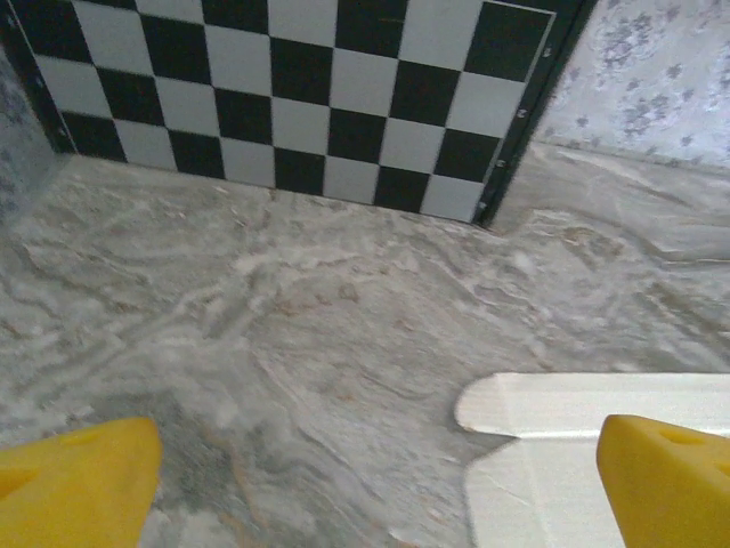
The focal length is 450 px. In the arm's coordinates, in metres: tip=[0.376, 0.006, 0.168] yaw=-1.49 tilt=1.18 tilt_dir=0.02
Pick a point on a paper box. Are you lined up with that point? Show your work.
Paper box: pixel (593, 404)
Where the gripper would land if lowered vertically: below the image
Gap right in the image ≈ 0.159 m
Gap up in the image ≈ 0.089 m
Image right, in the arm's axes = (cos(yaw), sin(yaw)) = (cos(-1.49), sin(-1.49)) = (0.081, -0.997)
Image up, in the arm's axes = (-sin(yaw), cos(yaw)) = (0.997, 0.081)
Move = gap right × image right + gap up × image up = 0.159 × (0.081, -0.997) + 0.089 × (0.997, 0.081) = (0.102, -0.151) m
Target = tip + move = (0.376, 0.006) + (0.102, -0.151) = (0.478, -0.145) m
Length of the move = √(0.102² + (-0.151)²) = 0.182 m
Lined up (within 0.02 m)? 0.182 ≥ 0.02, so no
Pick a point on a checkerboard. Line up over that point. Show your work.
Checkerboard: pixel (307, 91)
Where the gripper would land if lowered vertically: below the image
Gap right in the image ≈ -0.037 m
Gap up in the image ≈ 0.252 m
Image right, in the arm's axes = (cos(yaw), sin(yaw)) = (cos(-1.49), sin(-1.49)) = (0.081, -0.997)
Image up, in the arm's axes = (-sin(yaw), cos(yaw)) = (0.997, 0.081)
Move = gap right × image right + gap up × image up = -0.037 × (0.081, -0.997) + 0.252 × (0.997, 0.081) = (0.248, 0.057) m
Target = tip + move = (0.376, 0.006) + (0.248, 0.057) = (0.624, 0.063) m
Length of the move = √(0.248² + 0.057²) = 0.254 m
Lined up to begin with (within 0.02 m)? 0.254 ≥ 0.02, so no
